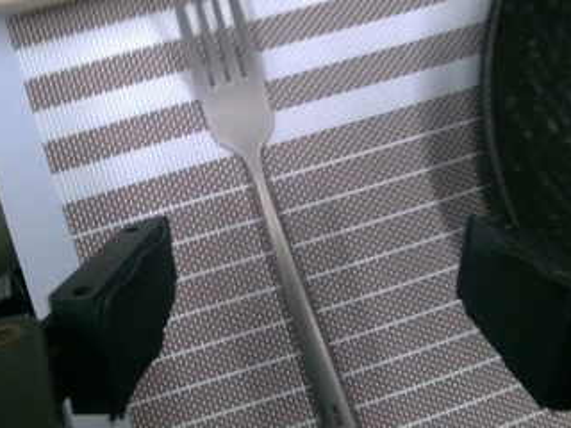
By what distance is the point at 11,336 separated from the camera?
0.197 feet

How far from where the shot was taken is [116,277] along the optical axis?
0.07m

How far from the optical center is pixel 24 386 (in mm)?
50

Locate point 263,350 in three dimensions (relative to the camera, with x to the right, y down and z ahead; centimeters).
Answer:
(-0.8, 5.0, 14.2)

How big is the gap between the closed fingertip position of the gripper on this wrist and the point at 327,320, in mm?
46

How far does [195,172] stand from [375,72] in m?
0.08

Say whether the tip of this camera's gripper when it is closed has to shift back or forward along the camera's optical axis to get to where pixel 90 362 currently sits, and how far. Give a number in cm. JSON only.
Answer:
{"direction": "back", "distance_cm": 4.8}

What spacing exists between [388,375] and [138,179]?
0.12 meters

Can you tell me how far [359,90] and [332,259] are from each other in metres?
0.06

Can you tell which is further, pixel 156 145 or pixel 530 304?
pixel 156 145

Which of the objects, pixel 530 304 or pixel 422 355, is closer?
pixel 530 304

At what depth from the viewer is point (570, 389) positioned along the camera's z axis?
67 millimetres

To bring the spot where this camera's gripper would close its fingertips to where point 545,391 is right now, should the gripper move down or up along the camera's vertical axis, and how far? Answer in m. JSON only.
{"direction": "down", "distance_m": 0.026}

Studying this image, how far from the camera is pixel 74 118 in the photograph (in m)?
0.14

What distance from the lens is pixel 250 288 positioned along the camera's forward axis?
5.55 inches

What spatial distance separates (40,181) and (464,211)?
6.10 inches

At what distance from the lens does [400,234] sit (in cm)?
14.5

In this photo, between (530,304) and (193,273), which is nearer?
(530,304)

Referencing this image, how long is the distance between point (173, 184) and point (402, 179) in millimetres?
84

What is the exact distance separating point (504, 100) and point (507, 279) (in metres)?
0.07

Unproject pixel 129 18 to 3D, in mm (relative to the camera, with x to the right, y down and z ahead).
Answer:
(-55, -69, 136)

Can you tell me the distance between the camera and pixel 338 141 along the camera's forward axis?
0.469 ft

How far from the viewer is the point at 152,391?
0.14m

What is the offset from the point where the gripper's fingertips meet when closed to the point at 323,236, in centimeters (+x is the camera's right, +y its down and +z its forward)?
(0.6, 0.2, 3.1)

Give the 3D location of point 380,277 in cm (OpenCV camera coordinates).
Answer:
(3.6, 2.4, 14.5)
